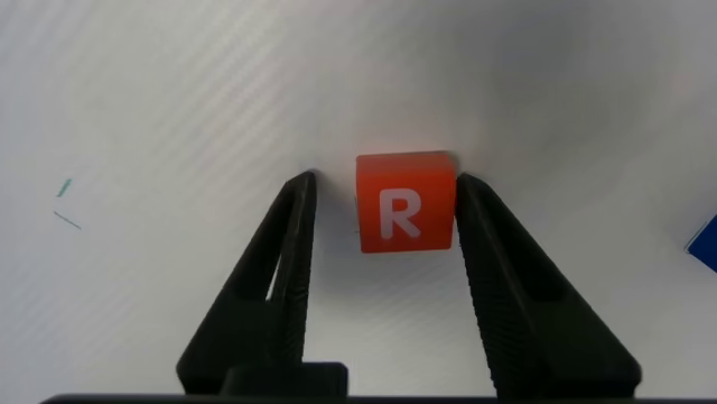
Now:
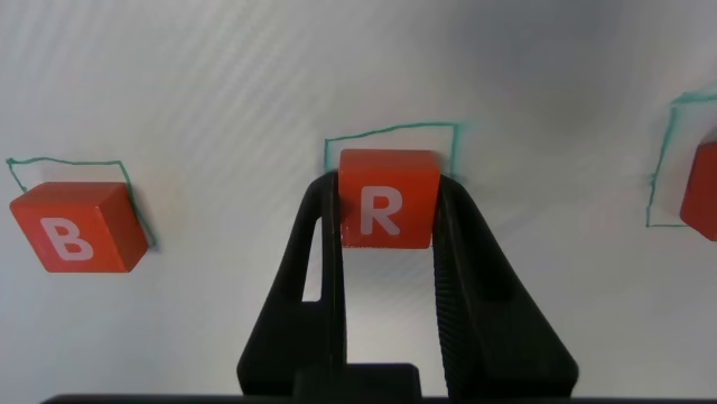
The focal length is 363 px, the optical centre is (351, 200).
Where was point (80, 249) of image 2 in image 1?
out of view
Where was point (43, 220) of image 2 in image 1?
out of view
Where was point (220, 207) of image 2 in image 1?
out of view
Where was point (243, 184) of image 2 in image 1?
out of view
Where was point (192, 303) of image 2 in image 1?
out of view
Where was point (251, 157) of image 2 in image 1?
out of view
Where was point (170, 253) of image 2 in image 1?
out of view
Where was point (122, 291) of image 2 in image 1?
out of view
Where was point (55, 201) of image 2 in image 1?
out of view
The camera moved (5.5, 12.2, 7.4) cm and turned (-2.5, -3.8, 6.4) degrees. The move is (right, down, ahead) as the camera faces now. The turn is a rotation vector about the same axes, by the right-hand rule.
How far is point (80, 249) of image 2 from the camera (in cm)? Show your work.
In image 1: out of view, so can't triangulate
Estimated depth ≈ 12.2 cm
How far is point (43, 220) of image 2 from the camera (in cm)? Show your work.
In image 1: out of view, so can't triangulate
Estimated depth ≈ 11.6 cm
